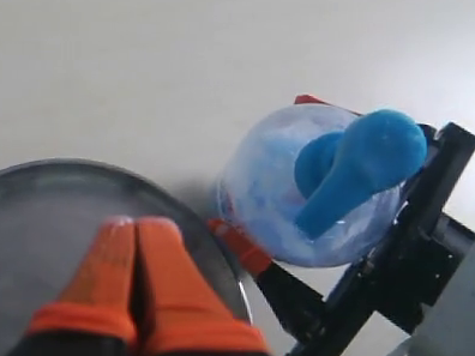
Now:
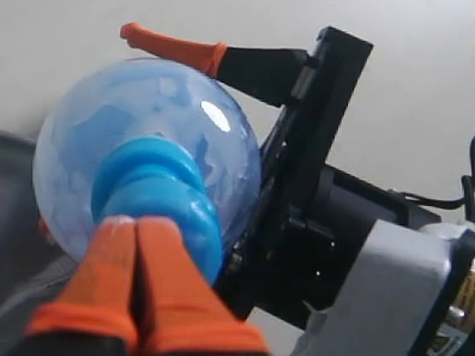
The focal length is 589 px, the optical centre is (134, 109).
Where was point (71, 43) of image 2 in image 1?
[211, 139]
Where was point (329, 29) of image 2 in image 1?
[450, 124]
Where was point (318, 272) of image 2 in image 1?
[437, 275]
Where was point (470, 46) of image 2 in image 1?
out of view
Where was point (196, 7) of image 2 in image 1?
hidden
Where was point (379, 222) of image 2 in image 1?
out of view
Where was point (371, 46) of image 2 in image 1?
out of view
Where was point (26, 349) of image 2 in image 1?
on the gripper
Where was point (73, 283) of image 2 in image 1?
on the gripper
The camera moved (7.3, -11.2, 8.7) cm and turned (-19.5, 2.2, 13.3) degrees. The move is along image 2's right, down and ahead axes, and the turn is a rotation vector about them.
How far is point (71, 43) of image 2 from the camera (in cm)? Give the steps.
In image 1: (211, 139)
Lens distortion: small
Corrected for the turn = (211, 139) rotated by (19.5, -2.2, -13.3) degrees = (172, -81)
Disparity in y = -81 - 43 = -124 px
Pixels from centre = -81 - 109 = -190 px
Depth = (focal length × move down - pixels from centre × move ahead) / disparity = (589 × (-11.2) - (-190) × 8.7) / (-124) = (-6596.8 - (-1653)) / (-124) = -4943.8 / (-124) = 39.9 cm
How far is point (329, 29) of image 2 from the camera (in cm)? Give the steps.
In image 1: (450, 124)
Lens distortion: small
Corrected for the turn = (450, 124) rotated by (19.5, -2.2, -13.3) degrees = (414, -156)
Disparity in y = -156 - 29 = -185 px
Pixels from centre = -156 - 109 = -265 px
Depth = (focal length × move down - pixels from centre × move ahead) / disparity = (589 × (-11.2) - (-265) × 8.7) / (-185) = (-6596.8 - (-2305.5)) / (-185) = -4291.3 / (-185) = 23.2 cm
